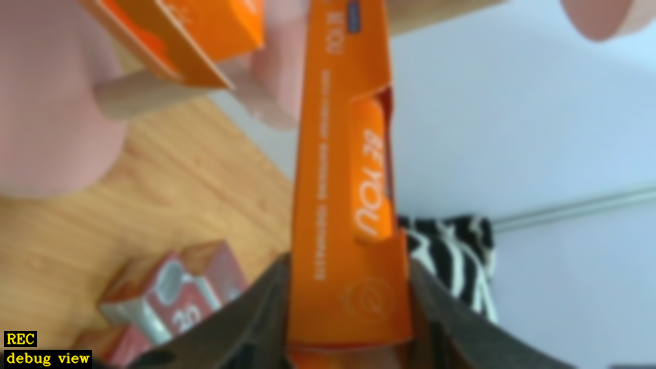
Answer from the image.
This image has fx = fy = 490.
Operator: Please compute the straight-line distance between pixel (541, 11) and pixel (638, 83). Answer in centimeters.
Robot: 23.1 cm
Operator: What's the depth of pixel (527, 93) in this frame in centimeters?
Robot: 63.5 cm
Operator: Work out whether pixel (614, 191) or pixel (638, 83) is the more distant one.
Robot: Pixel (614, 191)
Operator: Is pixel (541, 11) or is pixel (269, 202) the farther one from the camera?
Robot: Pixel (269, 202)
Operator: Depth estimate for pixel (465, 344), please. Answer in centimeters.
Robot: 8.0 cm
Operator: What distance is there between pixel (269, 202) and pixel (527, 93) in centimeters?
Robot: 37.8 cm
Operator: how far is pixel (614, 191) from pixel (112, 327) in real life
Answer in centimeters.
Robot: 92.5 cm
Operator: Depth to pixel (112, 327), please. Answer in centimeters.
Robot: 32.2 cm
